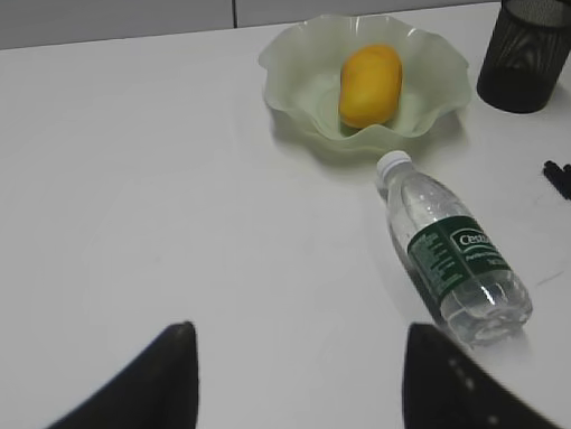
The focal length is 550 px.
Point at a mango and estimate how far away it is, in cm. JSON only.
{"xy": [372, 72], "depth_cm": 54.4}
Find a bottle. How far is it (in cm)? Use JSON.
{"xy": [481, 297], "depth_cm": 36.5}
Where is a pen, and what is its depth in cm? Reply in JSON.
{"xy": [561, 179], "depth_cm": 50.8}
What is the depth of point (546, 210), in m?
0.492
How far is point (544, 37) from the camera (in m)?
0.526
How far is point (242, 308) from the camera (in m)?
0.414
